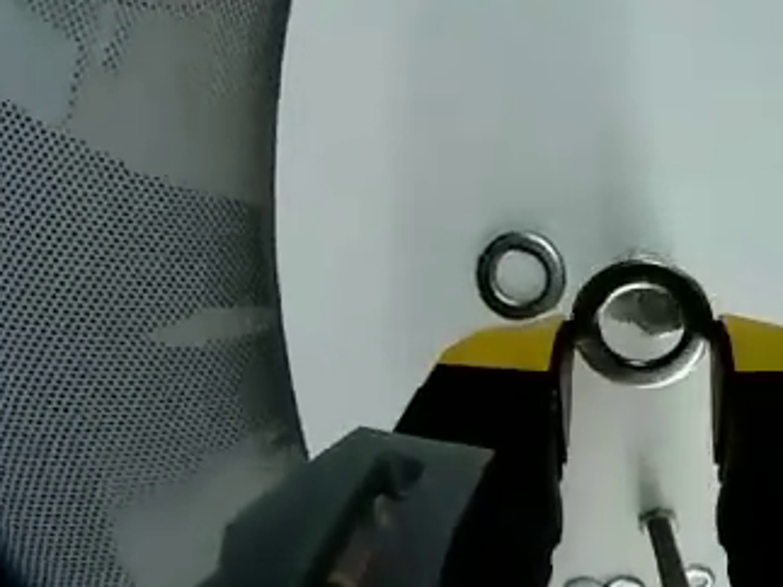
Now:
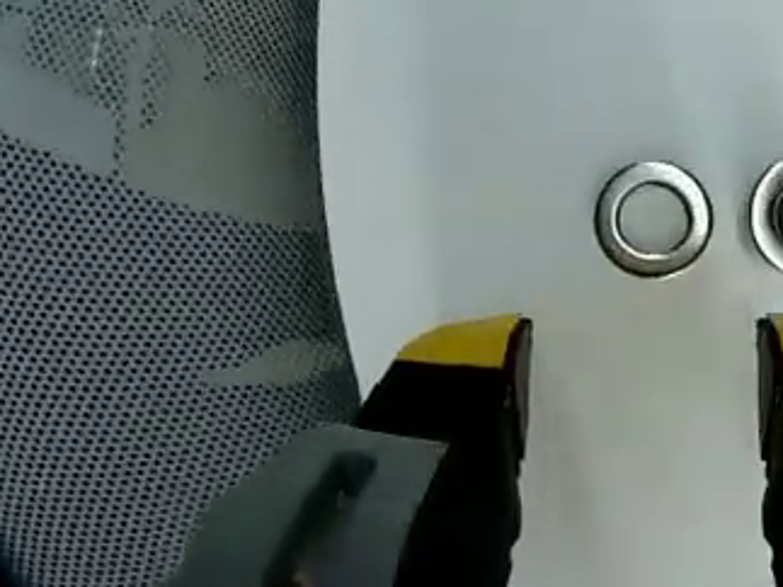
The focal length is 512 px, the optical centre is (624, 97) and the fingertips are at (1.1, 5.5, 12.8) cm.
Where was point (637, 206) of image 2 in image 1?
[511, 264]
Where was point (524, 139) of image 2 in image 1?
[432, 195]
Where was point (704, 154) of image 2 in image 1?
[567, 234]
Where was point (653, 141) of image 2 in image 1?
[529, 214]
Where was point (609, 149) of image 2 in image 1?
[496, 216]
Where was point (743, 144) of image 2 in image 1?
[601, 231]
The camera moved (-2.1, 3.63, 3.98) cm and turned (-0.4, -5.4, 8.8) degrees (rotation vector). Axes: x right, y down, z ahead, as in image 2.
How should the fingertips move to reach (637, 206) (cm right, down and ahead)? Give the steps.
Same point in image 1: (511, 264)
Lens distortion: too large to triangulate
Estimated depth ≈ 16.0 cm
Right of the camera = (x - centre x) × depth / focal length = (637 - 624) × 16.0 / 512 = 0.4 cm
Down from the camera = (y - centre y) × depth / focal length = (206 - 97) × 16.0 / 512 = 3.4 cm
Offset = (right, down, depth) - fingertips = (0.4, 3.4, 16.0) - (1.1, 5.5, 12.8) = (-0.7, -2.1, 3.2) cm
If I closed now, would that point be between the fingertips? no
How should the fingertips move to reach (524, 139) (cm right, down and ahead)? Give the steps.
Same point in image 1: (432, 195)
Lens distortion: too large to triangulate
Estimated depth ≈ 16.9 cm
Right of the camera = (x - centre x) × depth / focal length = (524 - 624) × 16.9 / 512 = -3.3 cm
Down from the camera = (y - centre y) × depth / focal length = (139 - 97) × 16.9 / 512 = 1.4 cm
Offset = (right, down, depth) - fingertips = (-3.3, 1.4, 16.9) - (1.1, 5.5, 12.8) = (-4.4, -4.1, 4.1) cm
If I closed now, would that point be between the fingertips? no
